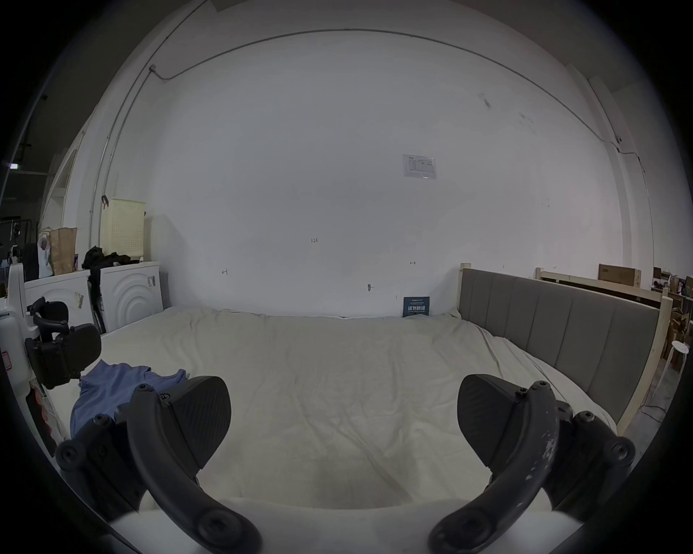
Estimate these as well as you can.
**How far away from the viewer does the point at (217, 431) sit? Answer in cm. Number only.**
6.0

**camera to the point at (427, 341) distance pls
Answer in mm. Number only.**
807

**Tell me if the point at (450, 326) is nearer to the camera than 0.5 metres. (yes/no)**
No

